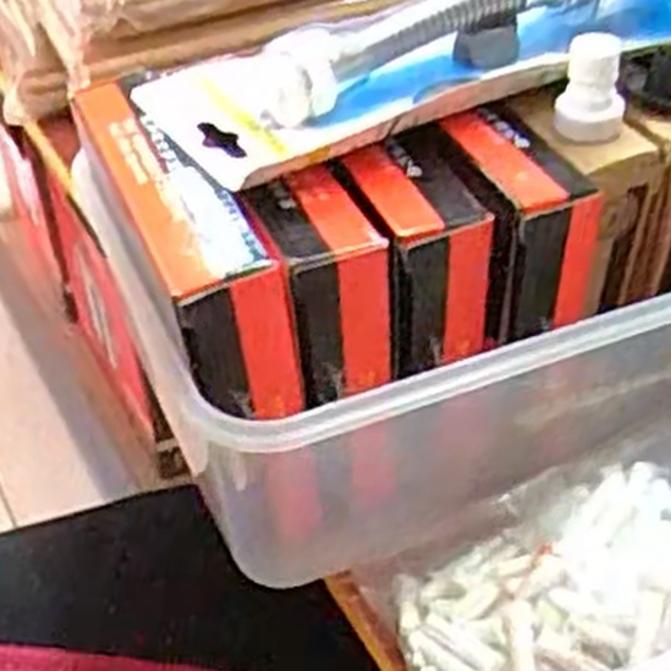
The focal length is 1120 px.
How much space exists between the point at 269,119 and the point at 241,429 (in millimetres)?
118

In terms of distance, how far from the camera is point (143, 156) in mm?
361

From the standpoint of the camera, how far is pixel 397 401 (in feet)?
1.041

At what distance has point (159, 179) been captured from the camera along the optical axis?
1.147 ft

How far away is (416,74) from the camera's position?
1.300ft

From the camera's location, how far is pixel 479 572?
34.6cm

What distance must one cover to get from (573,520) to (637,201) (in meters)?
0.110

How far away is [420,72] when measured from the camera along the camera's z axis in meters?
0.397

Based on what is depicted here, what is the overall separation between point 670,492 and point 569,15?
0.177m

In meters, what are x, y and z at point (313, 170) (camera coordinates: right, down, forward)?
(-0.007, -0.050, 0.347)

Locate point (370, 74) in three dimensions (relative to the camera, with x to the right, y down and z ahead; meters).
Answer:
(0.012, -0.087, 0.380)

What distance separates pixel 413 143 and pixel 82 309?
852 millimetres

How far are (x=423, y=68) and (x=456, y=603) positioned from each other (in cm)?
18.5

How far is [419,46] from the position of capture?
39.0cm

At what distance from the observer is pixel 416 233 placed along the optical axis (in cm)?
33.5

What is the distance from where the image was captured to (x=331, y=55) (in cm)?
36.7

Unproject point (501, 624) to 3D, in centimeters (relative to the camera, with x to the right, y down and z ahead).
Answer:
(4.9, 8.6, 32.8)

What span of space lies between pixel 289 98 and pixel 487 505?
0.150 metres
